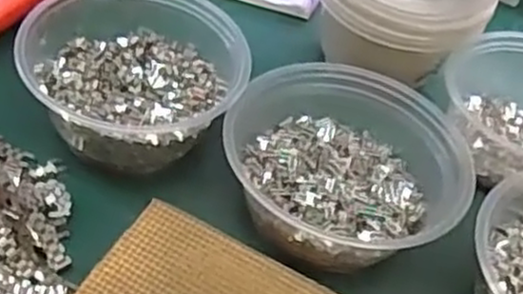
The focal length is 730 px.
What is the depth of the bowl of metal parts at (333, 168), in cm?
42.3
